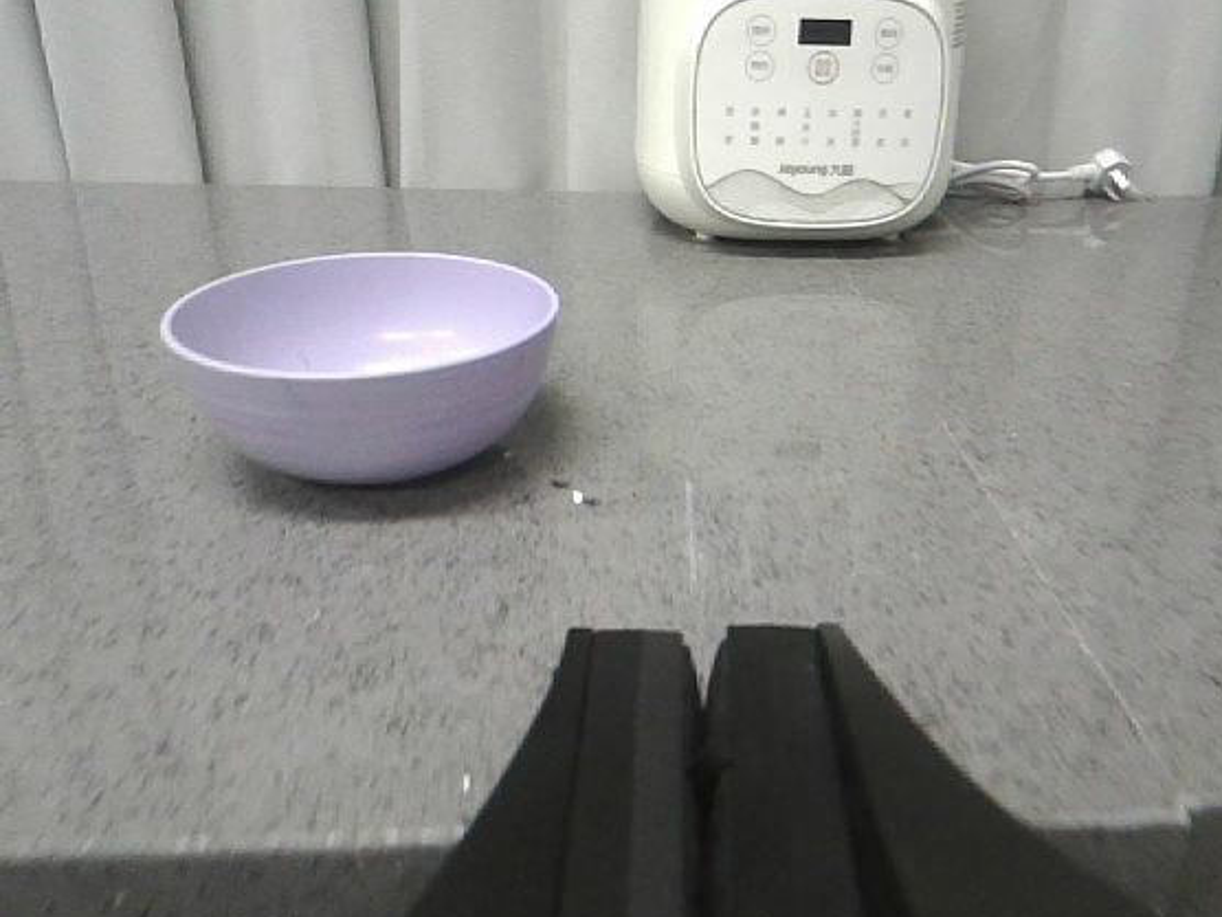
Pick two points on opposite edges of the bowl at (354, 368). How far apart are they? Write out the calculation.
Physical size ~ 11.7 cm
Edge pixels: (176, 368), (543, 368)
Size in the image = 543 - 176 = 367 px
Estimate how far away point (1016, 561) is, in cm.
35.5
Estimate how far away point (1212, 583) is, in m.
0.346
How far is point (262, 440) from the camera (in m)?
0.355
